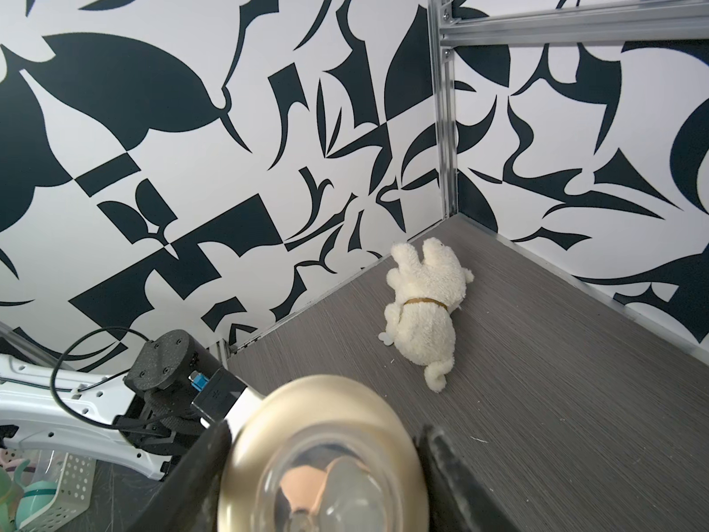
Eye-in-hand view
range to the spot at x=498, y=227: 773mm.
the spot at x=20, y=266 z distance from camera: 487mm.
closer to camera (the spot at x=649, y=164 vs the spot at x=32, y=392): The spot at x=32, y=392.
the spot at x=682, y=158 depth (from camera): 426mm.
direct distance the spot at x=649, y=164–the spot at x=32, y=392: 843mm.
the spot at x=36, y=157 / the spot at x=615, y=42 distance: 852mm.
